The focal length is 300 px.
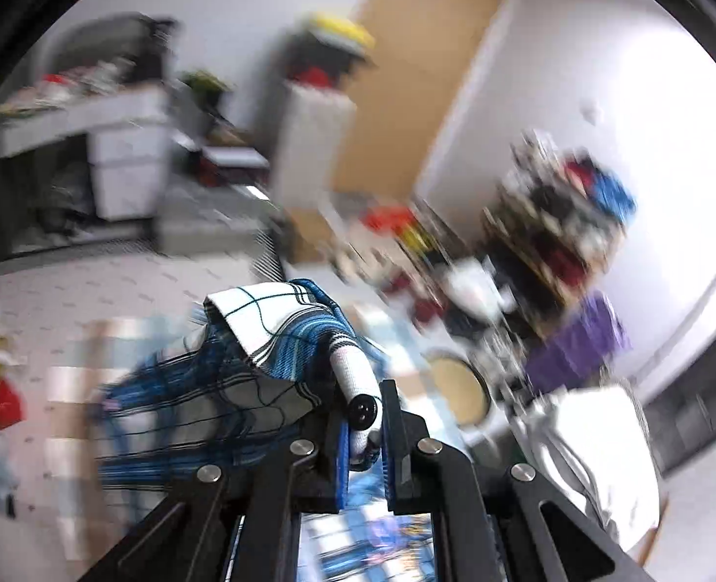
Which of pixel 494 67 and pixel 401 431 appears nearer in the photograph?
pixel 401 431

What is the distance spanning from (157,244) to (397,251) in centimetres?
117.9

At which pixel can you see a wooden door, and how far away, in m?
[413,92], 1.567 m

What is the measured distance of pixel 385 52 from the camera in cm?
132.1

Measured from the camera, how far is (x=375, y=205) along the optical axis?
197.2cm

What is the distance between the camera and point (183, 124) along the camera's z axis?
1127 millimetres

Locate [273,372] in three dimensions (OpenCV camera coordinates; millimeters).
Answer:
(-36, 34, 123)

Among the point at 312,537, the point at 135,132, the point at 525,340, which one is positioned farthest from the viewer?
the point at 525,340

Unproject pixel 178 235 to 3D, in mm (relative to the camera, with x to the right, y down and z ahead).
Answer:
(-697, -229, 1027)

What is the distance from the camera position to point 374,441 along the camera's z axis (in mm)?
86

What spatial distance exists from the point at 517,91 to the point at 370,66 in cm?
83.5

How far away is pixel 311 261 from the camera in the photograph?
1326mm

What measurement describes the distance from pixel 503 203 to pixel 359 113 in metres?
0.974

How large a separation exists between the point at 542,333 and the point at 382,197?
4.725ft

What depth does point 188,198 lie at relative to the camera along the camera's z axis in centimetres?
95.5

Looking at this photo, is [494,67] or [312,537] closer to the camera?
[312,537]

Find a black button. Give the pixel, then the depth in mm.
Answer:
(361, 411), 86 mm

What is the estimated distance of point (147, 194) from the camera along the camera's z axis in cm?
103.4

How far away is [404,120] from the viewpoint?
1708 millimetres
